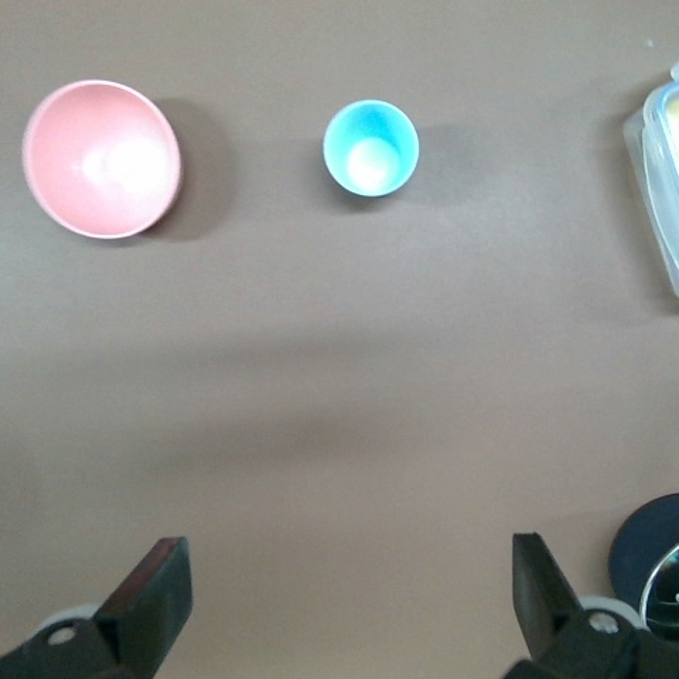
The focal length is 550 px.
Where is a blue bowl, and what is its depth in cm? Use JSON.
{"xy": [372, 137], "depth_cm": 51.7}
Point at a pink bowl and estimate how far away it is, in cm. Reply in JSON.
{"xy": [101, 161], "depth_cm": 51.5}
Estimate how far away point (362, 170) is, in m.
0.524
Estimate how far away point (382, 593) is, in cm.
58.7
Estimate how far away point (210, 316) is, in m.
0.547
